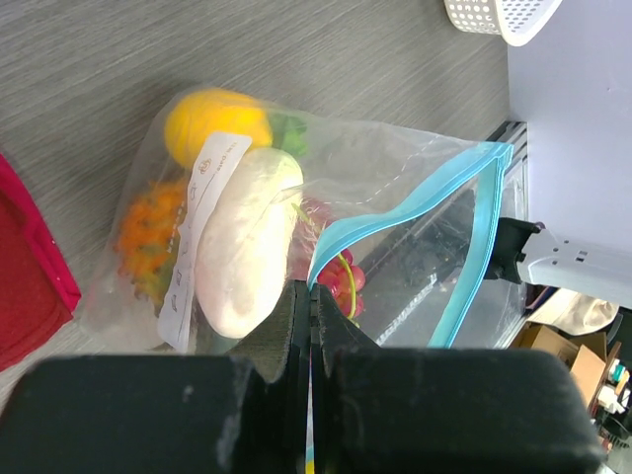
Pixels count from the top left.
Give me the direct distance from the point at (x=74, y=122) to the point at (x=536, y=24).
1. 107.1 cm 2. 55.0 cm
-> 2
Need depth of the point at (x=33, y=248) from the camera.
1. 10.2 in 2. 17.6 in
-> 1
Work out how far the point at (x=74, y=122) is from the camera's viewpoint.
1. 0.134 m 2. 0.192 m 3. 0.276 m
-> 3
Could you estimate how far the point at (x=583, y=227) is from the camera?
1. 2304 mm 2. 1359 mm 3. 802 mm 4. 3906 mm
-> 3
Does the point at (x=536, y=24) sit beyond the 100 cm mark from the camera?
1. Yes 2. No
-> 2
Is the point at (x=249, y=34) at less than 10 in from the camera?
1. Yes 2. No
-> 2
